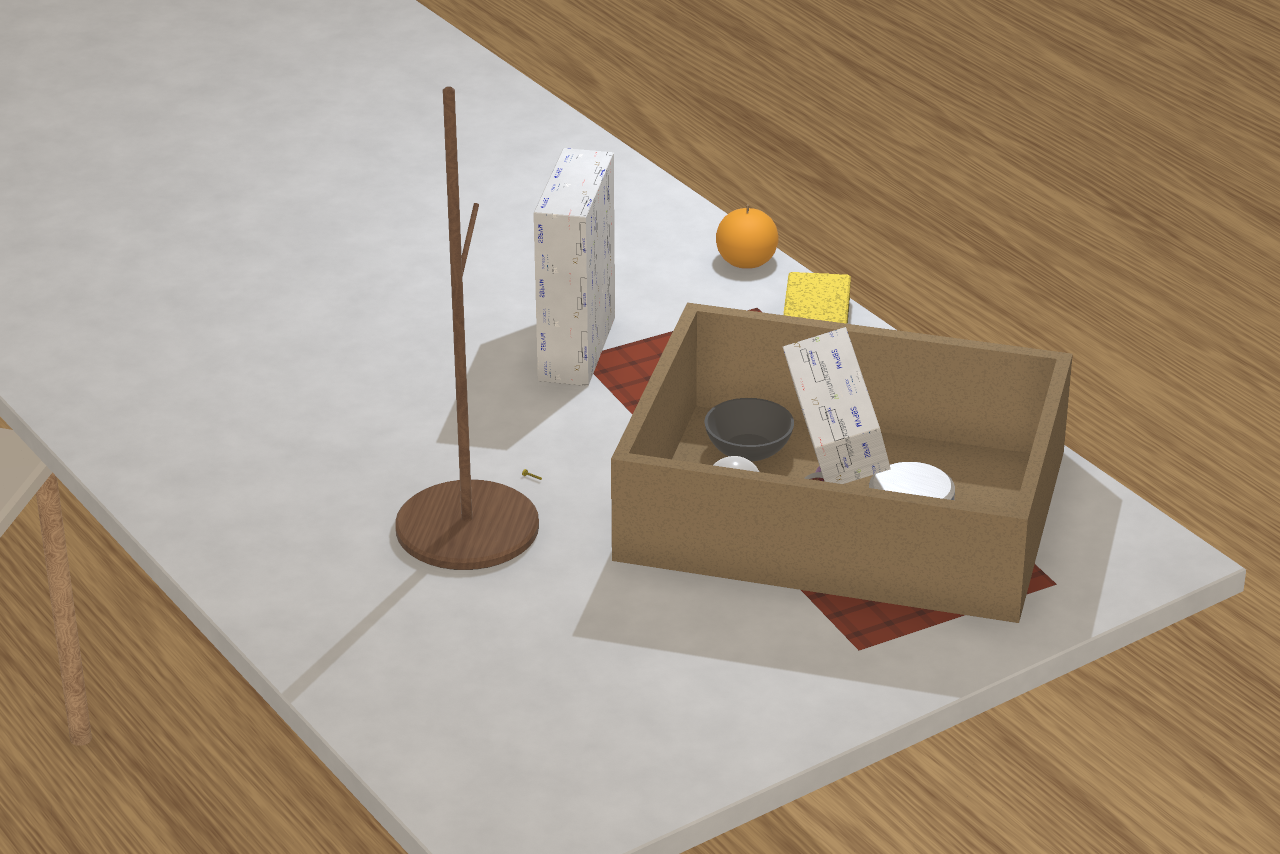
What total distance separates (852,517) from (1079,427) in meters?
1.767

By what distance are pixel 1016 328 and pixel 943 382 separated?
173.8 cm

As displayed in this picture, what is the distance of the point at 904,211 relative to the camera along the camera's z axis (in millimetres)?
5077

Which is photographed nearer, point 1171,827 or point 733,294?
point 733,294

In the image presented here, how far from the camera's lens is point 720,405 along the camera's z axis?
3.080 m

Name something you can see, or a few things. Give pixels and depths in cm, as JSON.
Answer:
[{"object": "bowl", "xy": [749, 427], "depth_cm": 309.3}]

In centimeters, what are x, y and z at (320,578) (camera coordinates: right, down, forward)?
(-31.0, 14.7, 289.4)

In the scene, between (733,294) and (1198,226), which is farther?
(1198,226)

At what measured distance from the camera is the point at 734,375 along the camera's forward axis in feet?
10.200

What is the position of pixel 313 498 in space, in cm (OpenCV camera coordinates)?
(-32.9, 7.2, 300.8)

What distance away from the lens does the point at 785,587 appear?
287.9 cm

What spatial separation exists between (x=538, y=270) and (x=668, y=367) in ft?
0.695

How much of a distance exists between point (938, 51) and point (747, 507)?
2.892 metres

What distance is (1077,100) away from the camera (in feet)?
17.777

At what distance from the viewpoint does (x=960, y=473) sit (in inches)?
119.51

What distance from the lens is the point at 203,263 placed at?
3401 mm

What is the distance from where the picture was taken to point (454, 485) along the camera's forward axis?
300.1 centimetres

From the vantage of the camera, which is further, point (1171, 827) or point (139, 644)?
point (139, 644)
